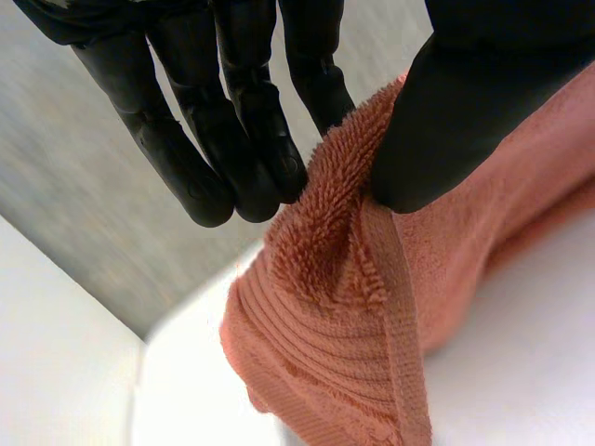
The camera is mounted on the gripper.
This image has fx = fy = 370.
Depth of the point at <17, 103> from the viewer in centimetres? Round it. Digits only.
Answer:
56
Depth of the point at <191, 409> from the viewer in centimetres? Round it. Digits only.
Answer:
46
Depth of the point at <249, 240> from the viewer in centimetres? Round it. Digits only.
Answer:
74
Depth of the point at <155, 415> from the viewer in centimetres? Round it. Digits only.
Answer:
49
